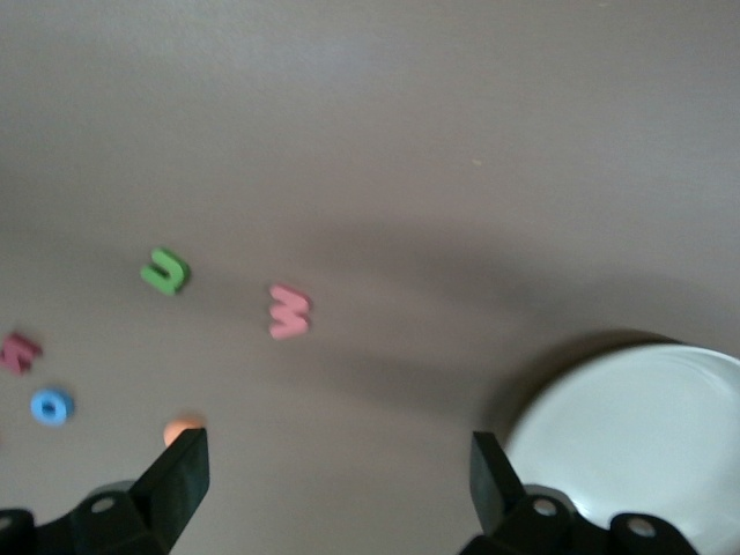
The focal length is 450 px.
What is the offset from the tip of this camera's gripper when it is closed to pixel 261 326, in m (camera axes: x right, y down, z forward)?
(-0.065, -0.028, 0.141)

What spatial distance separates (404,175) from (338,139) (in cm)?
4.5

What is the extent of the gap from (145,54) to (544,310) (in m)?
0.291

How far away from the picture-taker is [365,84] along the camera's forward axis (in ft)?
0.846

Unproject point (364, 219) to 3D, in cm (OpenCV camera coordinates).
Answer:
(-0.5, -3.8, 28.2)

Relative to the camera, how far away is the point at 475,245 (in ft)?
0.939

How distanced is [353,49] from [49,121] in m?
0.187

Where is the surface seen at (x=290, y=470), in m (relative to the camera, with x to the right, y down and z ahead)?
(-0.063, 0.146, 0.341)

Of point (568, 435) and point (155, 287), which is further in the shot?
point (568, 435)

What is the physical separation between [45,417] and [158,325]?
0.110m

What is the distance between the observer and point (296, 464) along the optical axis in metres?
0.339

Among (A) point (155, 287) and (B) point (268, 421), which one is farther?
(B) point (268, 421)

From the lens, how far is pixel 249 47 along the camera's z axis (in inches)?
9.94

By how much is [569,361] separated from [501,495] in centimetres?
22.2

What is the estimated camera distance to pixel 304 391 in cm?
32.0

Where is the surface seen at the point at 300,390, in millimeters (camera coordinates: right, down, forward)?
(-52, 79, 319)

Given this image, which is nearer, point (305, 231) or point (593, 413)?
point (305, 231)

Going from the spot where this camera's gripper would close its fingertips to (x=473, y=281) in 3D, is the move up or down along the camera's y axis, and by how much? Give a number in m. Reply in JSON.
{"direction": "up", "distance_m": 0.058}

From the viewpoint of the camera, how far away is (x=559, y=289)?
0.967 ft

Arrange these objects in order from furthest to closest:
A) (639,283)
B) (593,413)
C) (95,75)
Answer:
(593,413) → (639,283) → (95,75)

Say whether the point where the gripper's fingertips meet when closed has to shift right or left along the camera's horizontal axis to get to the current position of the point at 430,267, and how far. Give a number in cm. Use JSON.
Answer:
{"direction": "right", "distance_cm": 4.8}

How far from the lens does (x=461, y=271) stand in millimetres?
291

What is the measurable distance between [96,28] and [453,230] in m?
0.237

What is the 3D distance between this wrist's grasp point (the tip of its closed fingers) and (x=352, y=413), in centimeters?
16.6

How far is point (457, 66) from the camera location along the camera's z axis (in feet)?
0.835

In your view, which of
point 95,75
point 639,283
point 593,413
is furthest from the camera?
point 593,413

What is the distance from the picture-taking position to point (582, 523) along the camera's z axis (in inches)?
4.11
